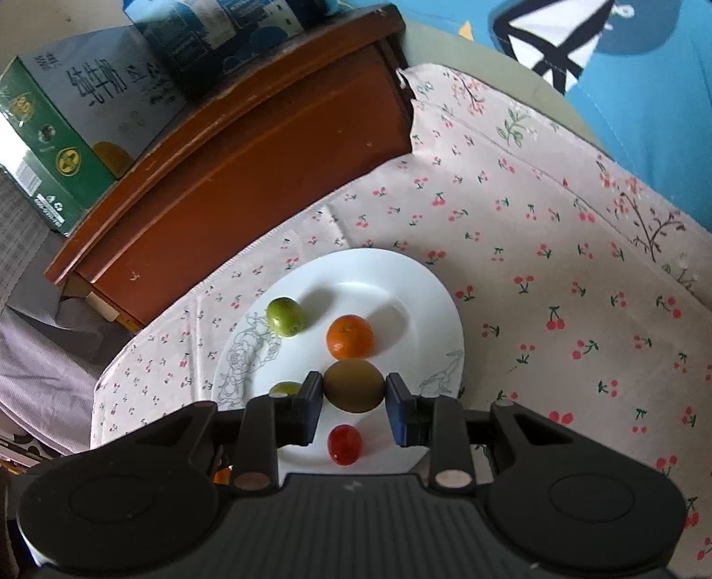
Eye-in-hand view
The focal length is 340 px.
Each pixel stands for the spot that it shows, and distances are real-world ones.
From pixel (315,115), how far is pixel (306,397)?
about 11.6 inches
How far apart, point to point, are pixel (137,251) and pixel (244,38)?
about 13.6 inches
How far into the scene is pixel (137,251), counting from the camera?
about 13.4 inches
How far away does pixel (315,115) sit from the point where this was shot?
about 12.3 inches
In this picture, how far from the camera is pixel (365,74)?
about 11.6 inches
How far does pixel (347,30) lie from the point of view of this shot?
about 9.7 inches
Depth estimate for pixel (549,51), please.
about 4.8 inches
